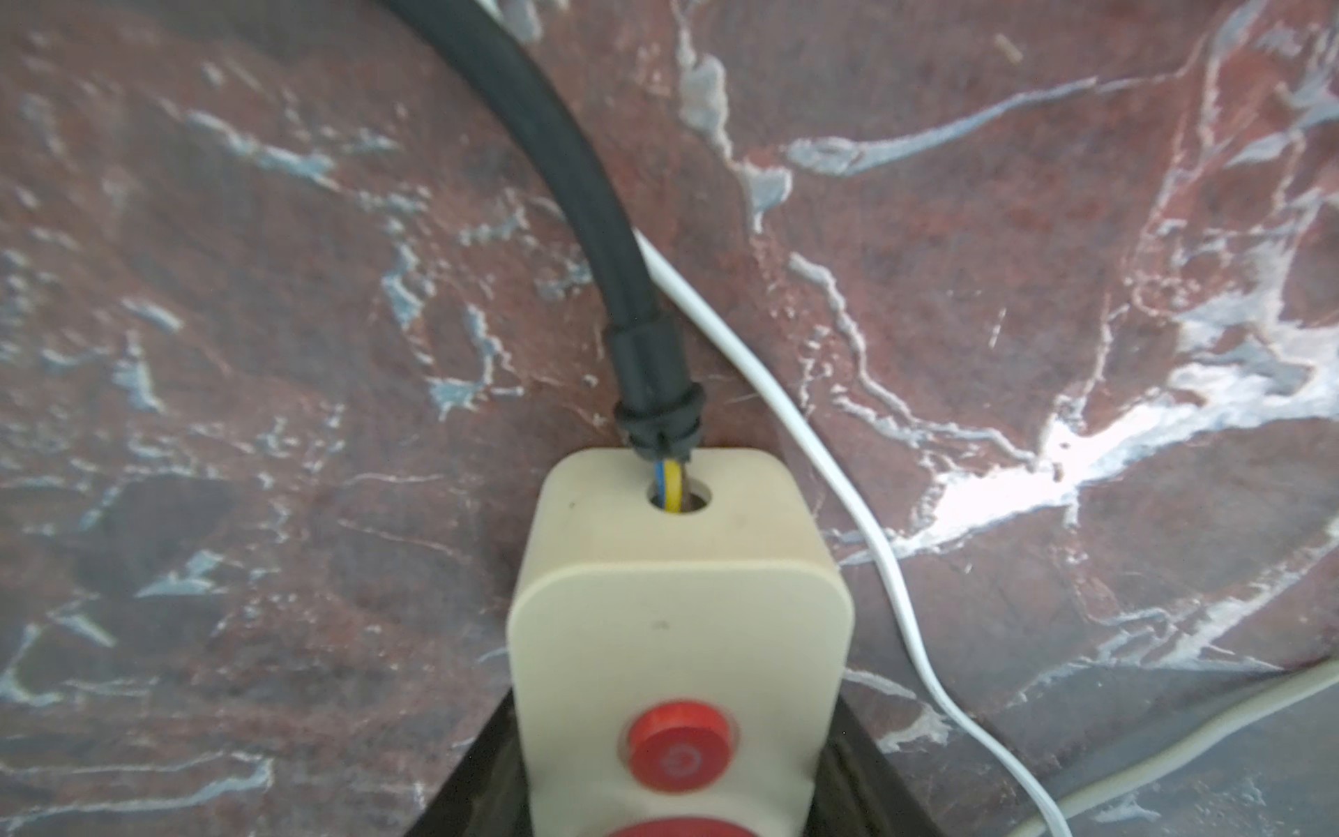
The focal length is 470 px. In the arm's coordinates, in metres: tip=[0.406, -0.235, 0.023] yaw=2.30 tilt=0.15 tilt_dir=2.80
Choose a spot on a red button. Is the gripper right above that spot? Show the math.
Red button: at (681, 754)
Where the gripper would land: (668, 682)
Offset right in the image ≈ -0.002 m
Offset up in the image ≈ 0.016 m, after correcting for the viewing angle (in raw pixels, the point is below the landing spot)
Image right, in the arm's axes = (cos(yaw), sin(yaw)) = (cos(2.30), sin(2.30)) = (-0.666, 0.746)
Image up, in the arm's axes = (-sin(yaw), cos(yaw)) = (-0.746, -0.666)
Move = offset right × image right + offset up × image up = -0.002 × (-0.666, 0.746) + 0.016 × (-0.746, -0.666) = (-0.011, -0.012) m
Target = tip + move = (0.406, -0.235) + (-0.011, -0.012) = (0.395, -0.247) m
Distance to move = √((-0.011)² + (-0.012)²) = 0.016 m
Lined up (within 0.02 m)? 0.016 < 0.02, so yes
